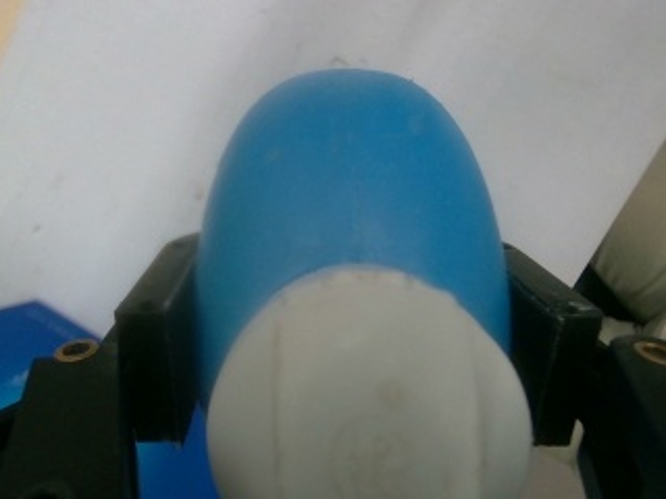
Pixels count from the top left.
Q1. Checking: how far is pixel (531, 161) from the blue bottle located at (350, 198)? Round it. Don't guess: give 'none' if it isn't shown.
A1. They're about 13 inches apart.

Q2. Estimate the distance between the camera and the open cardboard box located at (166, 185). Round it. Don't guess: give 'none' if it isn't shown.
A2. none

